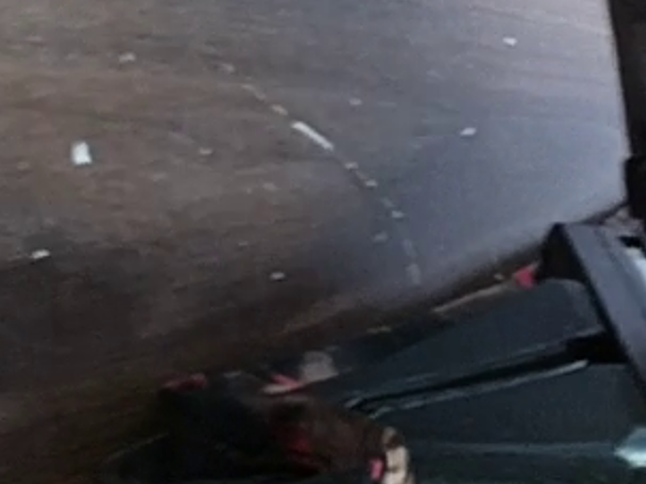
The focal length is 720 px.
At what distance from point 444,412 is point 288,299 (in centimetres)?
5.7

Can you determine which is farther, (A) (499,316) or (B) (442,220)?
(B) (442,220)

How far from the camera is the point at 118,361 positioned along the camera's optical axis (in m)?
0.135

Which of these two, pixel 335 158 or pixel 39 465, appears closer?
pixel 39 465

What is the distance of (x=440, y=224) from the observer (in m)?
0.199

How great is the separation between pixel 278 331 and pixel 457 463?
0.201ft

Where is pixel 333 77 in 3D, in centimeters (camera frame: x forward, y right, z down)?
(18.1, 0.3, -4.2)

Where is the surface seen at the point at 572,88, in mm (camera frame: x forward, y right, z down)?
(260, 96, -59)

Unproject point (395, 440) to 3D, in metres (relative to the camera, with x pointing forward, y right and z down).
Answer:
(0.100, 0.010, 0.028)

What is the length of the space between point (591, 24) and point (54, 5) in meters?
0.229

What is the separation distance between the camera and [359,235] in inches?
7.05

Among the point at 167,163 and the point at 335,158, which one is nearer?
the point at 167,163

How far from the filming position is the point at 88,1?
139 mm

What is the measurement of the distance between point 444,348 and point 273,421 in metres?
0.036

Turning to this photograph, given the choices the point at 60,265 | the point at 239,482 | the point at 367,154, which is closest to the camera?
the point at 239,482

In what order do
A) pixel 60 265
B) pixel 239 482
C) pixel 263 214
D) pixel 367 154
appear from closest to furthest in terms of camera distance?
pixel 239 482, pixel 60 265, pixel 263 214, pixel 367 154

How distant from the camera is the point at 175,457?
121 millimetres

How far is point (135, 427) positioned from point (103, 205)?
0.044 meters

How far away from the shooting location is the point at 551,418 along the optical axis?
0.110 m

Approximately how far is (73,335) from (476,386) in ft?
0.245

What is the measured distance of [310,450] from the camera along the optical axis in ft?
0.350

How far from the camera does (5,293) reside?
0.402 ft

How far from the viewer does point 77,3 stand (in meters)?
0.138
